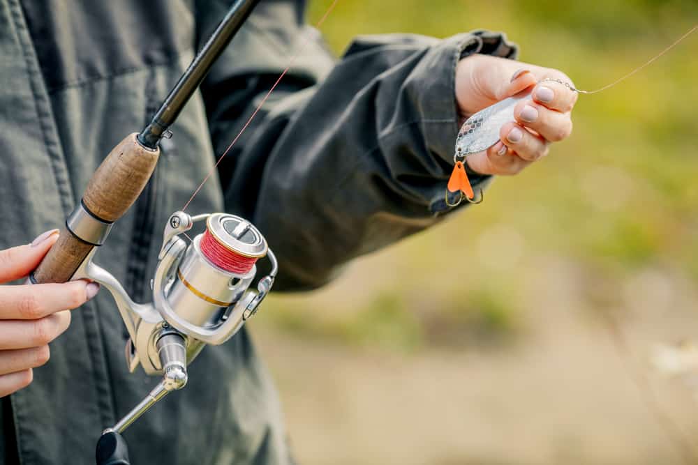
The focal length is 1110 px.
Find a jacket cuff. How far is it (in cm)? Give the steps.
Position in the image: (447, 95)
Opposite edges: (430, 208), (469, 33)
Span in pixels = √((469 − 430)² + (208 − 33)²) = 179 px
Physical span ≈ 12.1 cm
Depth = focal length × physical span / span in pixels = 1110 × 12.1 / 179 = 75.0 cm
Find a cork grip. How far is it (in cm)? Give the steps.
Position in the image: (102, 205)
Opposite edges: (45, 281), (142, 146)
Span in pixels = √((142 − 45)² + (281 − 146)²) = 166 px
Physical span ≈ 10.1 cm
Depth = focal length × physical span / span in pixels = 1110 × 10.1 / 166 = 67.5 cm
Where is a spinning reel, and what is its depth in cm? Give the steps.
Position in the image: (183, 295)
Opposite edges: (106, 431), (242, 219)
Span in pixels = √((242 − 106)² + (431 − 219)²) = 252 px
Physical span ≈ 15.6 cm
Depth = focal length × physical span / span in pixels = 1110 × 15.6 / 252 = 68.7 cm
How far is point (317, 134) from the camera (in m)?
0.872
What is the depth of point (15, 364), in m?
0.690
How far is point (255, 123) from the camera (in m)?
0.950
